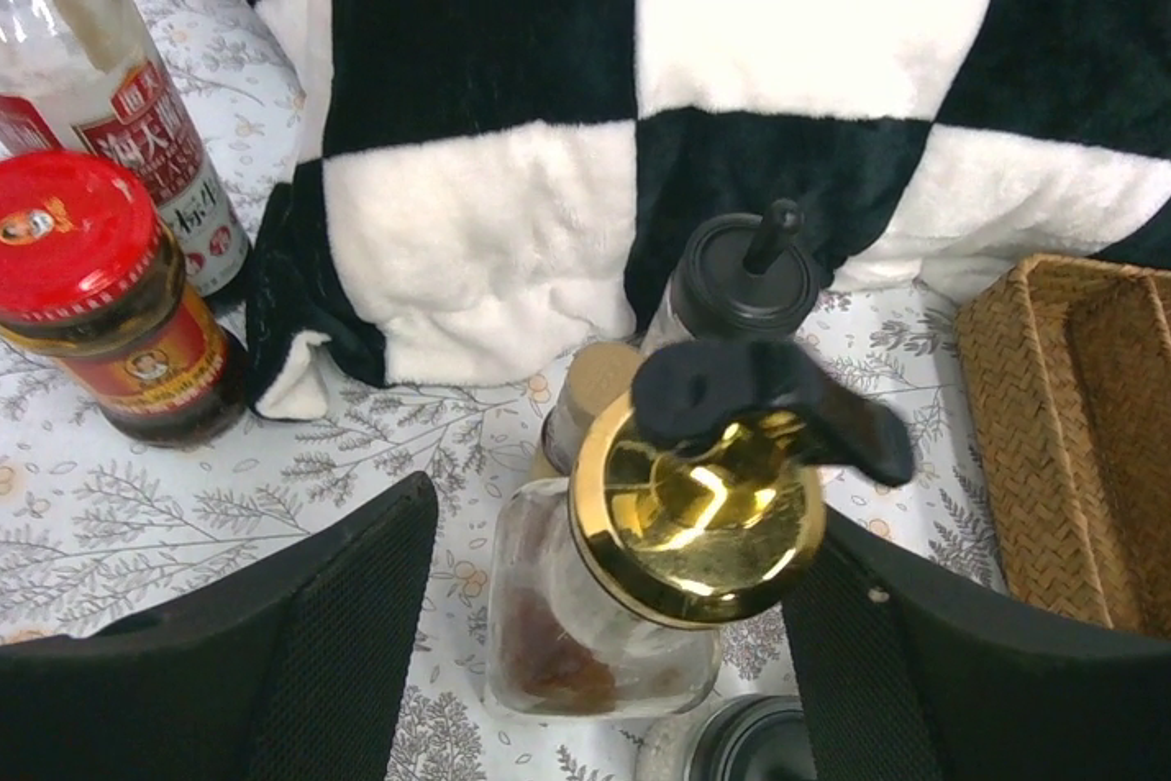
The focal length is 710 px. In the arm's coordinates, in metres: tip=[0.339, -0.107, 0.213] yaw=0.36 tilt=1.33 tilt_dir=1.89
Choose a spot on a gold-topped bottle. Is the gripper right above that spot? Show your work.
Gold-topped bottle: pixel (651, 548)
Spot straight below the gripper: (533, 632)
Gap right in the image ≈ -0.001 m
Gap up in the image ≈ -0.025 m, ignoring height (the point only appears above the landing spot because of the viewpoint)
Image right, in the arm's axes = (cos(yaw), sin(yaw)) = (cos(0.36), sin(0.36)) = (0.936, 0.352)
Image up, in the arm's axes = (-sin(yaw), cos(yaw)) = (-0.352, 0.936)
Move = gap right · image right + gap up · image up = -0.001 · (0.936, 0.352) + (-0.025) · (-0.352, 0.936) = (0.008, -0.024) m
Target = tip + move = (0.339, -0.107) + (0.008, -0.024) = (0.347, -0.131) m
Length of the move = √(0.008² + (-0.024)²) = 0.025 m
Lined up (within 0.02 m)? 0.025 ≥ 0.02, so no
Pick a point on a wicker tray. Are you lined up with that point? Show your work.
Wicker tray: pixel (1134, 365)
Spot straight below the gripper: (533, 632)
Gap right in the image ≈ 0.332 m
Gap up in the image ≈ 0.149 m
Image right, in the arm's axes = (cos(yaw), sin(yaw)) = (cos(0.36), sin(0.36)) = (0.936, 0.352)
Image up, in the arm's axes = (-sin(yaw), cos(yaw)) = (-0.352, 0.936)
Move = gap right · image right + gap up · image up = 0.332 · (0.936, 0.352) + 0.149 · (-0.352, 0.936) = (0.258, 0.256) m
Target = tip + move = (0.339, -0.107) + (0.258, 0.256) = (0.597, 0.149) m
Length of the move = √(0.258² + 0.256²) = 0.363 m
Lined up (within 0.02 m)? 0.363 ≥ 0.02, so no
